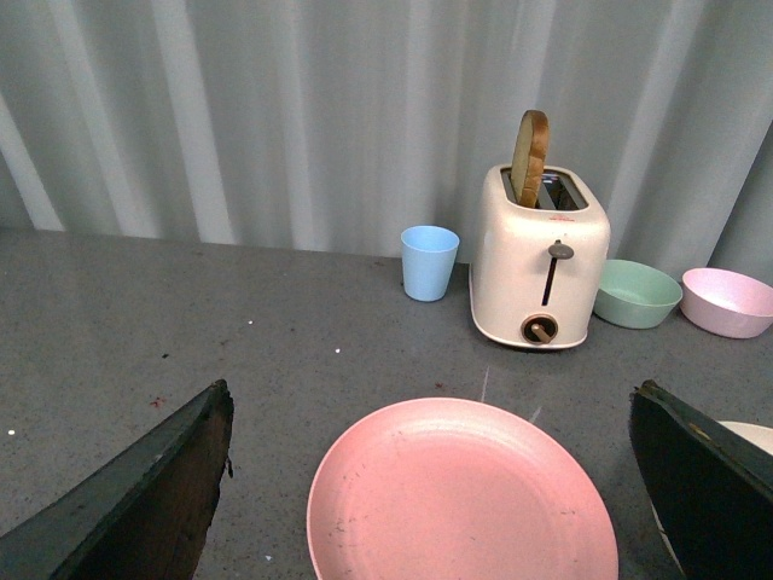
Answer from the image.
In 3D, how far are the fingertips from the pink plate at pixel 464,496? 33.4 cm
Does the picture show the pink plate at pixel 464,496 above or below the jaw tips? below
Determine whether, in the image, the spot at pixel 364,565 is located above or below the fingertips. below
